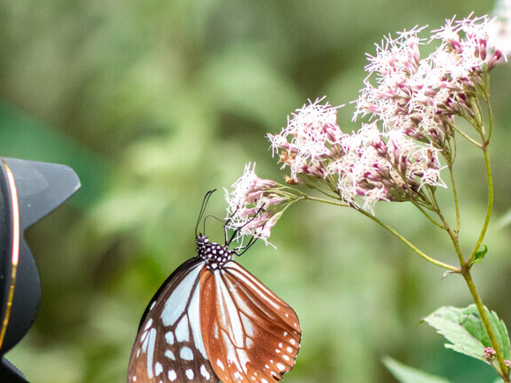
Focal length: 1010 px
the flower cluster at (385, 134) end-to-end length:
4.1 in
